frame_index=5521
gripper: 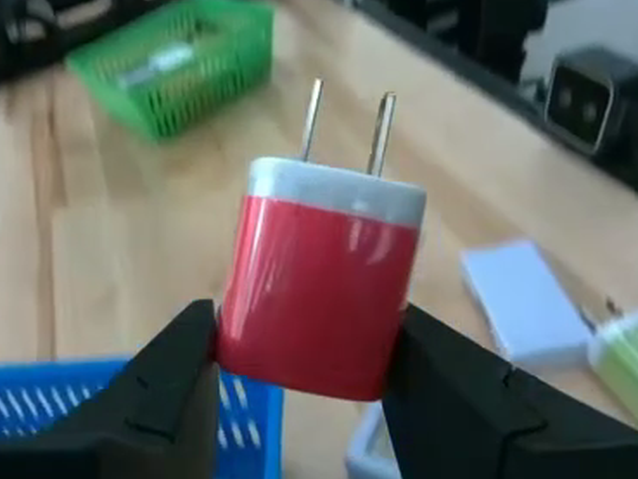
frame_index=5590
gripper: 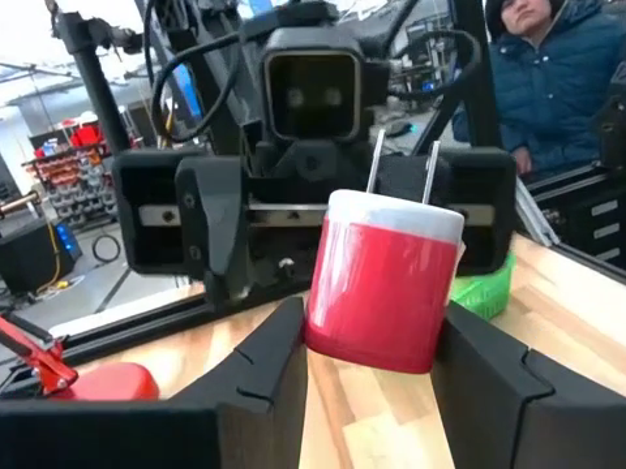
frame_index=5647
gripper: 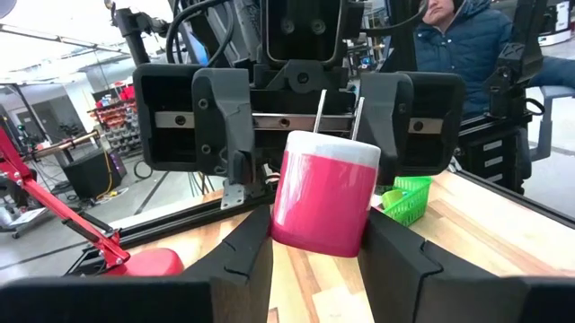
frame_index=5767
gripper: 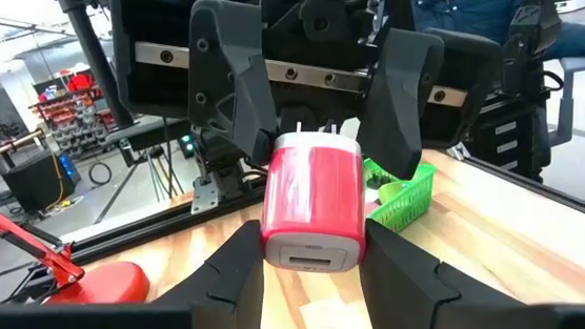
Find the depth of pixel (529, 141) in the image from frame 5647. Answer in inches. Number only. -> 50.5
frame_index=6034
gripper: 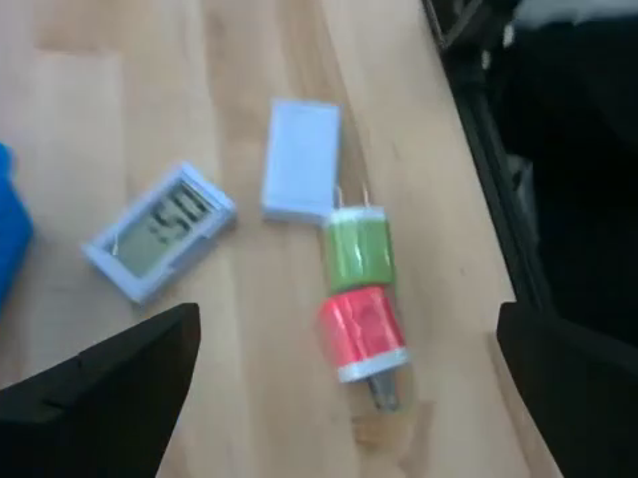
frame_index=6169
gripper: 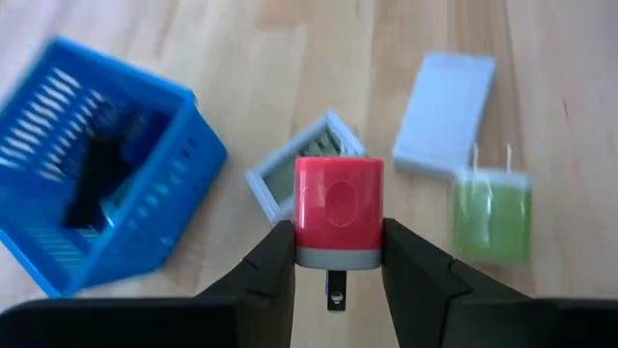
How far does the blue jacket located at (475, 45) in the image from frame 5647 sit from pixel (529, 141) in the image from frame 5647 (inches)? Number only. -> 19.7
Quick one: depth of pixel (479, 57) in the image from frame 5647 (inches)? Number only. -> 46.9
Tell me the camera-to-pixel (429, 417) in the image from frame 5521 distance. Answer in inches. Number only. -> 3.2
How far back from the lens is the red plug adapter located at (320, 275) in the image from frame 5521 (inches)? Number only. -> 3.4
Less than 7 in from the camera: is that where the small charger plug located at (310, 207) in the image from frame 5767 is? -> Yes
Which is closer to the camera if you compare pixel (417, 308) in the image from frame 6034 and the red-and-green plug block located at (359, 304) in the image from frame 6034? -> red-and-green plug block located at (359, 304) in the image from frame 6034
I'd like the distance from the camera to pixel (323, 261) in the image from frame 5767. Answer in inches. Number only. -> 3.7
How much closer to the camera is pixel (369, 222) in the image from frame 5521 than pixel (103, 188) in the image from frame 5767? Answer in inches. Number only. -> 148.8
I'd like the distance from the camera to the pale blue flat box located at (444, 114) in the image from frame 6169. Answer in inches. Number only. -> 5.8
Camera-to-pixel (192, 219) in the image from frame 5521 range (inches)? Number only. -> 14.1
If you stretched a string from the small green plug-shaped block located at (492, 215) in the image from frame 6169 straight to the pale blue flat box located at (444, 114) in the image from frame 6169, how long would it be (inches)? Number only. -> 2.1
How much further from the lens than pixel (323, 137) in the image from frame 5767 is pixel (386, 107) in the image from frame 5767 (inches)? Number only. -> 1.5
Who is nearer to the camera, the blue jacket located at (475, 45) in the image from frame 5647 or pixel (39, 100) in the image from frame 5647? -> blue jacket located at (475, 45) in the image from frame 5647
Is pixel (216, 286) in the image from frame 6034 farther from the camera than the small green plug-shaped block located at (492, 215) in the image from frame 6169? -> Yes
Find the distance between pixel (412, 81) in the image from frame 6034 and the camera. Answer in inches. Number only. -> 10.0
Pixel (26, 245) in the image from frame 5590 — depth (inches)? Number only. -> 151.6
